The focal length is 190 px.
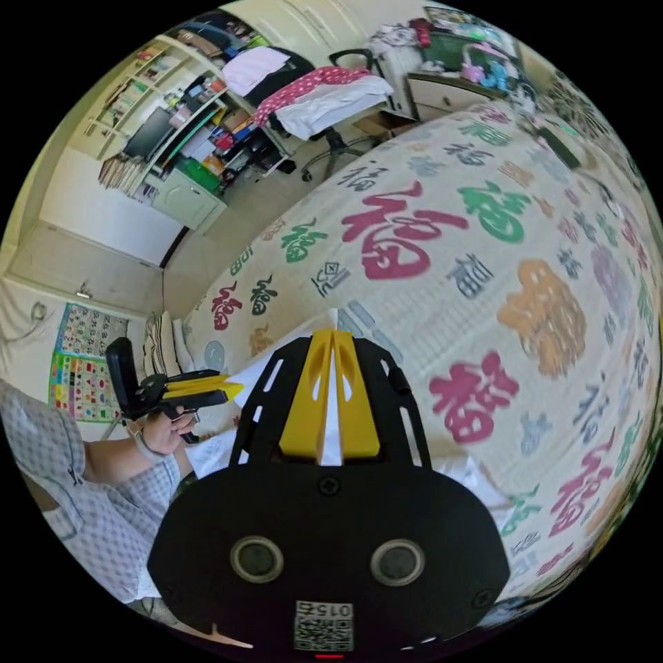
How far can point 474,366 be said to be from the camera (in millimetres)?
186

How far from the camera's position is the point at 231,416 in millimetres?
314

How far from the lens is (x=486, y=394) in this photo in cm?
17.4

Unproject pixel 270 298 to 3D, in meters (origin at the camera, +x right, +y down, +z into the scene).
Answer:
(-0.111, -0.067, 0.322)

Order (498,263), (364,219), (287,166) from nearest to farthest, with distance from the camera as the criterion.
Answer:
(498,263) < (364,219) < (287,166)

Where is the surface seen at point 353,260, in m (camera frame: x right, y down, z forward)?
(0.029, -0.111, 0.271)

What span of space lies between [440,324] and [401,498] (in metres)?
0.209

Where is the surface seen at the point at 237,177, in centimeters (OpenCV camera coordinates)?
(-103.5, -170.2, 152.2)

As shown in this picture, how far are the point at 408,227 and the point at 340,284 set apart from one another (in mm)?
132

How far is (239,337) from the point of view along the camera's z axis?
33.6 centimetres

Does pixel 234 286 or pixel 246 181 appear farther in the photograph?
pixel 246 181

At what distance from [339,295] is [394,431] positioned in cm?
22.6

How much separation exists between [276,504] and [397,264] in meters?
0.268

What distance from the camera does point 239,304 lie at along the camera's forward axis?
13.95 inches

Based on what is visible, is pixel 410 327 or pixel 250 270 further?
pixel 250 270

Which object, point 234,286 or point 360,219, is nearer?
point 360,219

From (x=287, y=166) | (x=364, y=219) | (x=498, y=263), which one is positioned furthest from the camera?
(x=287, y=166)

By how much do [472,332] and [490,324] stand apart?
0.088 ft

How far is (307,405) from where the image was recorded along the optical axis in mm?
73

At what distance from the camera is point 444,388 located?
0.644 feet

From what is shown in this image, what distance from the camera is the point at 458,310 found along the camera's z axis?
0.203 m

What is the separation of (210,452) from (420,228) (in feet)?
1.906

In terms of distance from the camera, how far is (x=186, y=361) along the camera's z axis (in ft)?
1.328
